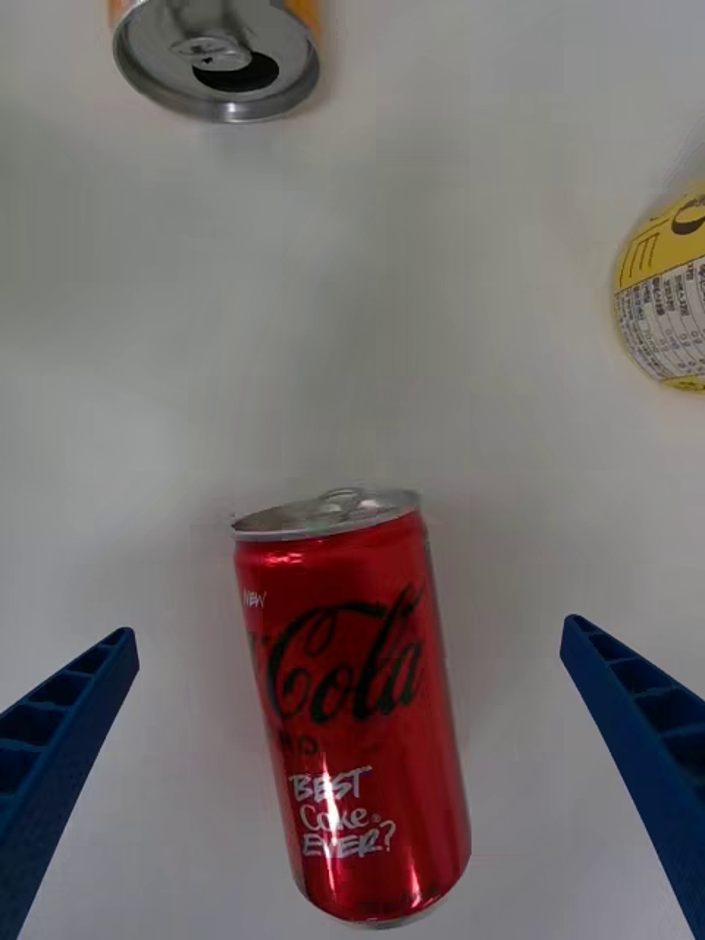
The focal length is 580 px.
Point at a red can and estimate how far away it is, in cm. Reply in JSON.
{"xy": [341, 619], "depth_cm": 13.3}
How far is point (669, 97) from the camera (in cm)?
18.8
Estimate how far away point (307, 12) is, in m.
0.137
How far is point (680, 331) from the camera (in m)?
0.159
